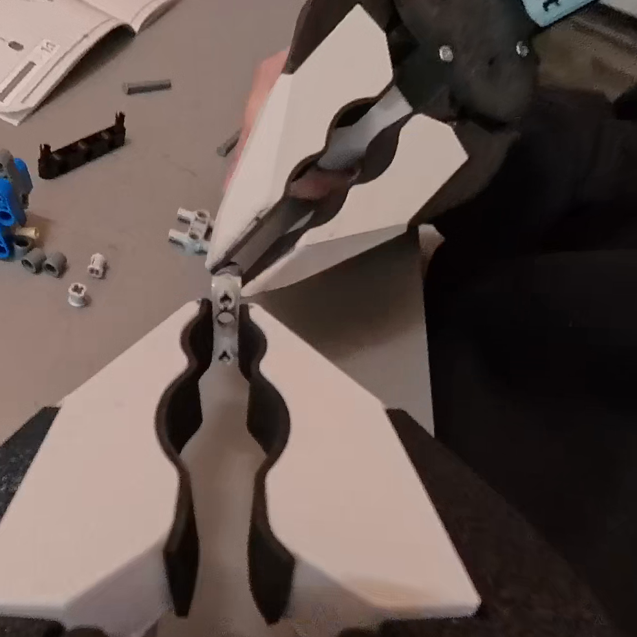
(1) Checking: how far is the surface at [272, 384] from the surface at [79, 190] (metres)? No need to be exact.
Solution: Somewhere around 0.19 m.
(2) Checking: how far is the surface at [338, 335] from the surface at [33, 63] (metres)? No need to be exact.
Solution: Somewhere around 0.22 m.
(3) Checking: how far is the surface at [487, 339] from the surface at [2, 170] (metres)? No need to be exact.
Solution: Somewhere around 0.23 m.
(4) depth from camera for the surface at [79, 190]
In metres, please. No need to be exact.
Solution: About 0.24 m from the camera.
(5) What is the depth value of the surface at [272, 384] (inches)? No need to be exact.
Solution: It's 4 in away.
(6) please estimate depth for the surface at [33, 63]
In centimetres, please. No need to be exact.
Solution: It's about 27 cm away.
